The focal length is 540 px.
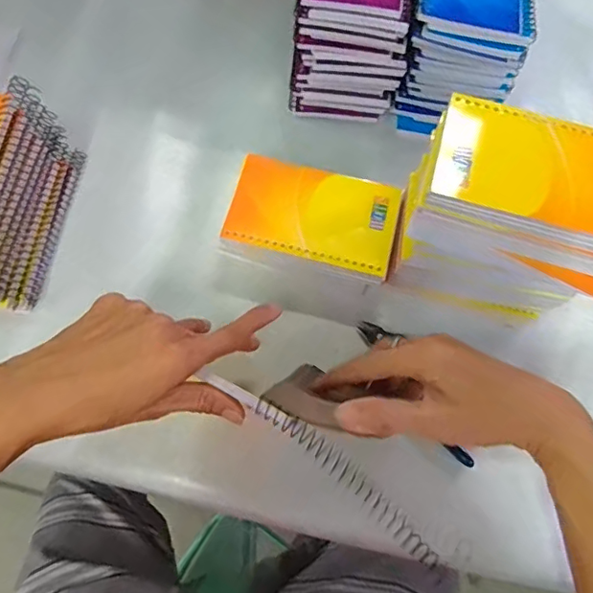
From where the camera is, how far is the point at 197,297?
451 millimetres

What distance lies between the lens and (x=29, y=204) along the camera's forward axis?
16.38 inches

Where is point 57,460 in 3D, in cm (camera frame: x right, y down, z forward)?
(-16.7, 11.3, 38.6)

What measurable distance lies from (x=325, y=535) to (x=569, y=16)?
1.821 ft

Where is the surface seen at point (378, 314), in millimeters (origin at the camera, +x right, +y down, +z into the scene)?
(67, 14, 441)

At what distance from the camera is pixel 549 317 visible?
44.6 cm

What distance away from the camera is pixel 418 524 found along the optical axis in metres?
0.39

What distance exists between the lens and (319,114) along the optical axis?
0.51 metres

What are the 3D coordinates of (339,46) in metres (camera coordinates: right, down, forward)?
(0.037, -0.213, 0.454)

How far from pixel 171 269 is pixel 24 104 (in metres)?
0.16

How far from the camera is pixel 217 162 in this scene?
0.49 meters

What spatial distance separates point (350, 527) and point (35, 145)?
1.203ft

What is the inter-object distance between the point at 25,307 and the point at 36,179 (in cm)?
10.1

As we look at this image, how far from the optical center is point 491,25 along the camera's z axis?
0.42 metres

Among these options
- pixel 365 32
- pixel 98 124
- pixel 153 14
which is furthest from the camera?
pixel 153 14

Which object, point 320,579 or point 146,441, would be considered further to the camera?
point 320,579

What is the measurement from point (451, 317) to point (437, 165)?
15.4 cm

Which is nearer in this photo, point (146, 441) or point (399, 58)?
point (146, 441)

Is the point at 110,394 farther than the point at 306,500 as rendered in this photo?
No

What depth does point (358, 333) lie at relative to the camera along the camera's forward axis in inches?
17.05

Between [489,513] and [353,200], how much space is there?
24.9 centimetres

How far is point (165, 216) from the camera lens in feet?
1.53

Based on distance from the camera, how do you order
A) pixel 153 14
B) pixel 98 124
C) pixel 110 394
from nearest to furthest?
pixel 110 394 < pixel 98 124 < pixel 153 14
